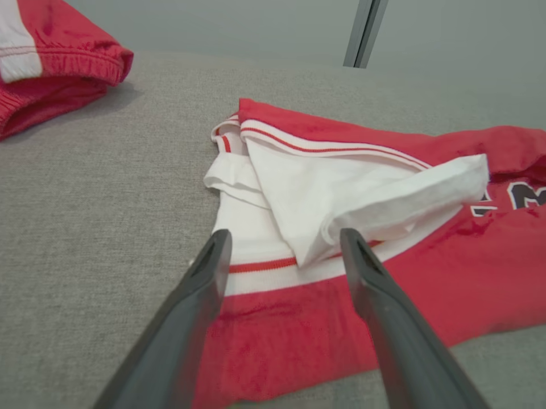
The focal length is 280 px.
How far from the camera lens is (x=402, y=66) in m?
0.658

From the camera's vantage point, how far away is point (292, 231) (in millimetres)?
145

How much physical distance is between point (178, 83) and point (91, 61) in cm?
8.1

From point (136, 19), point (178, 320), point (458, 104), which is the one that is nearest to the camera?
point (178, 320)

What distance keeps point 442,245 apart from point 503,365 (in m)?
0.063

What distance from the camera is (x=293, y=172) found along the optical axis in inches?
6.79

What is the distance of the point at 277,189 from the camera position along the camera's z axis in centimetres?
16.2

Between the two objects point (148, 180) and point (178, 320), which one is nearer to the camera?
point (178, 320)

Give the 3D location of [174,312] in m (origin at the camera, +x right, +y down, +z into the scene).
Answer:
(-0.024, 0.026, 0.070)

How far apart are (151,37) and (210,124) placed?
1.578 feet

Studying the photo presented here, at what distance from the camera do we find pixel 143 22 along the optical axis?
542mm

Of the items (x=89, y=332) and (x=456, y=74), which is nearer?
(x=89, y=332)

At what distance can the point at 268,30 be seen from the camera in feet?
1.884

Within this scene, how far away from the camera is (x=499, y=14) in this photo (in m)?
0.579

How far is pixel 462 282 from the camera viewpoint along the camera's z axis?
0.470ft

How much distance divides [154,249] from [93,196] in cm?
5.3

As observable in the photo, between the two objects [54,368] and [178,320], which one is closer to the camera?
[178,320]

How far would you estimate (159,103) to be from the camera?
235mm

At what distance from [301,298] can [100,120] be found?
19.4 cm

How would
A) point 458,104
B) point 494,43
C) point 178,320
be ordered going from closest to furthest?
point 178,320, point 458,104, point 494,43

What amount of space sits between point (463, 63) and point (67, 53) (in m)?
0.824

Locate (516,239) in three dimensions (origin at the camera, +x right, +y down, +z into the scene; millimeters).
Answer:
(147, 21, 157)

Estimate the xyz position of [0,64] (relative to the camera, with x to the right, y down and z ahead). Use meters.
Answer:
(-0.165, -0.085, 0.167)
